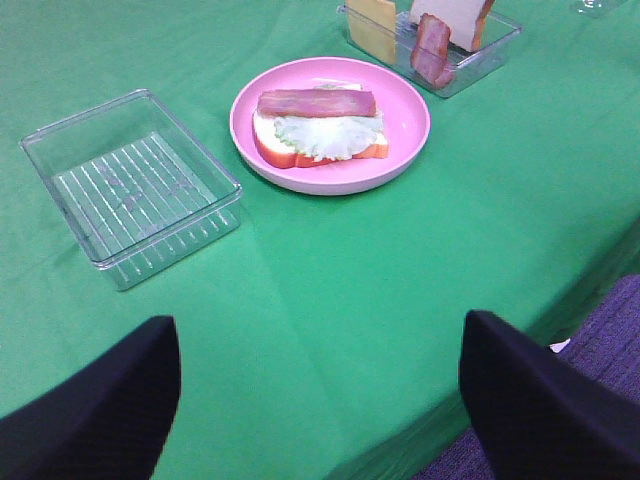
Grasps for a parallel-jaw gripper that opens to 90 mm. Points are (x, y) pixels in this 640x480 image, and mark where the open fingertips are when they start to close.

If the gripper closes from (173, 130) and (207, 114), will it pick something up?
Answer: No

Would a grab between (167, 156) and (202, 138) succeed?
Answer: Yes

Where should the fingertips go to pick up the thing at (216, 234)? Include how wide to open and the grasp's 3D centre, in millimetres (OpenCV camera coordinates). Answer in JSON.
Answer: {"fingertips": [[167, 156], [202, 138]], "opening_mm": 42, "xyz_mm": [-136, -73, 509]}

